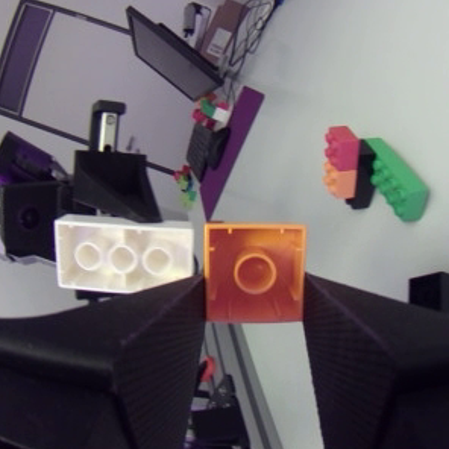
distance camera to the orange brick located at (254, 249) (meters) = 0.100
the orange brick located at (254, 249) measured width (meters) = 0.030
